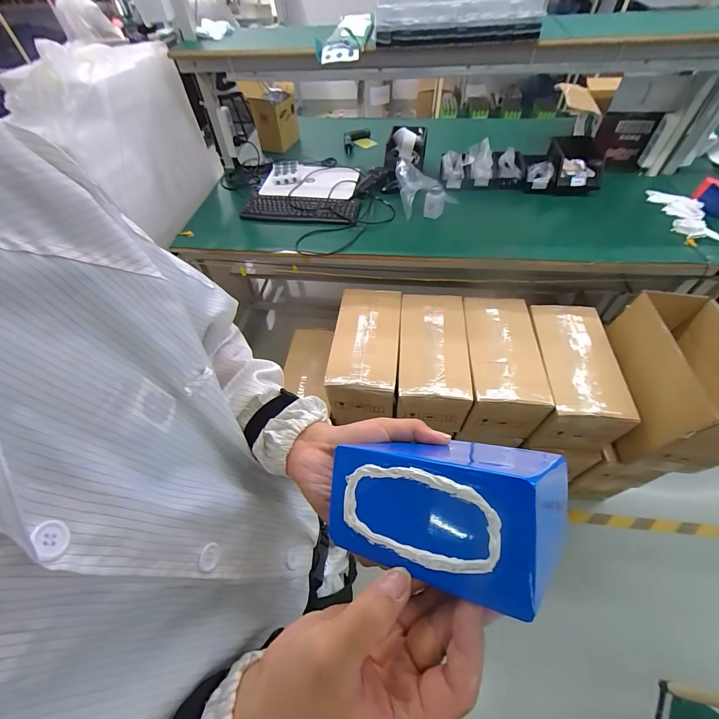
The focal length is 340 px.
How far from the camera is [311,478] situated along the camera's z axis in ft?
0.93

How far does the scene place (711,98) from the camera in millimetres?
1078

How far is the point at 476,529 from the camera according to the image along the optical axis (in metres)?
0.19

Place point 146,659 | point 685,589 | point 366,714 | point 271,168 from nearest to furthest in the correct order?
1. point 366,714
2. point 146,659
3. point 685,589
4. point 271,168

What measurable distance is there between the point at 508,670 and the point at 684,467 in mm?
889

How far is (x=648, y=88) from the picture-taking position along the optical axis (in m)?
1.19

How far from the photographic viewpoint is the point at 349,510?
24.5 centimetres

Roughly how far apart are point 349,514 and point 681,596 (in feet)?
4.76

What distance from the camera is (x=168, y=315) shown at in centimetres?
26.9

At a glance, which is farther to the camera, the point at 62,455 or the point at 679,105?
the point at 679,105

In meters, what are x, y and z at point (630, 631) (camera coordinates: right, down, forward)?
(0.870, 0.872, 1.085)

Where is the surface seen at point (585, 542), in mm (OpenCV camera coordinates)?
(847, 685, 1266)

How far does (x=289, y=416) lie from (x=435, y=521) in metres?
0.17

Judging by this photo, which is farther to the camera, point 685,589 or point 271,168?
point 271,168

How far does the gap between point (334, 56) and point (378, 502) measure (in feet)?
4.19

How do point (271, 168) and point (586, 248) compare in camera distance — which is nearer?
point (586, 248)

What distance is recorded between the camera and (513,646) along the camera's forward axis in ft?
3.96

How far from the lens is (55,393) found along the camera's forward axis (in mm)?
201

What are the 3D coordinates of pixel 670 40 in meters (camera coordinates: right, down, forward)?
(0.854, -0.876, 0.928)

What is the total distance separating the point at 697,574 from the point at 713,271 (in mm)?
943

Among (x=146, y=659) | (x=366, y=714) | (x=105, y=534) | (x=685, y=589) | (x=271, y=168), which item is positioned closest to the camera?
(x=366, y=714)

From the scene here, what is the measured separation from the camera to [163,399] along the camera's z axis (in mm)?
265

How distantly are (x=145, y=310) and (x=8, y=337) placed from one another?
79 millimetres
